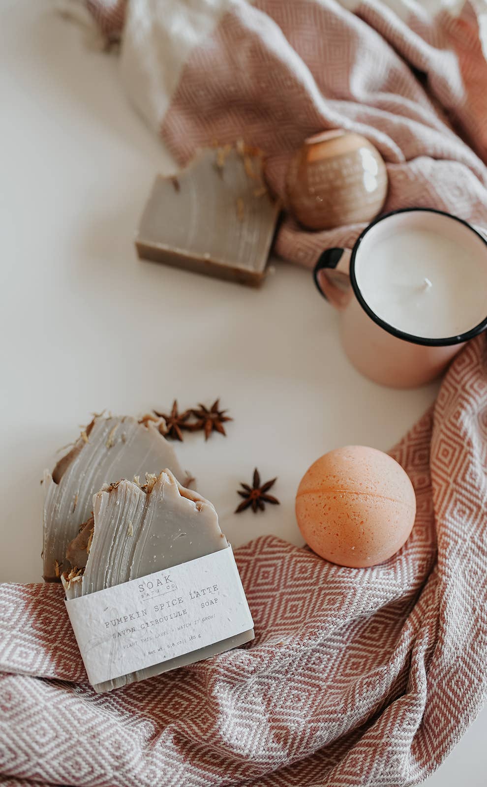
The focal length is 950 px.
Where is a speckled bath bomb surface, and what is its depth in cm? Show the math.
Position in the image: (355, 507)
Edge pixels: (346, 445), (365, 565)
Apparent size = √((365 − 346)² + (565 − 445)²) = 121 px
Physical size ≈ 5.7 cm
Depth = focal length × physical size ÷ apparent size = 950 × 5.7 ÷ 121 = 44.8 cm
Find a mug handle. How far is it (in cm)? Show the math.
Position in the image: (333, 276)
Edge pixels: (331, 249), (337, 308)
Apparent size = √((337 − 331)² + (308 − 249)²) = 59 px
Physical size ≈ 3.1 cm
Depth = focal length × physical size ÷ apparent size = 950 × 3.1 ÷ 59 = 49.9 cm
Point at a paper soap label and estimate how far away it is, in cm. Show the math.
Position in the image: (160, 616)
Edge pixels: (78, 644), (241, 587)
Apparent size = √((241 − 78)² + (644 − 587)²) = 173 px
Physical size ≈ 7.9 cm
Depth = focal length × physical size ÷ apparent size = 950 × 7.9 ÷ 173 = 43.4 cm
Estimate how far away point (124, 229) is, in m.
0.551
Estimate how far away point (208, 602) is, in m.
0.434
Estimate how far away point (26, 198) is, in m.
0.551
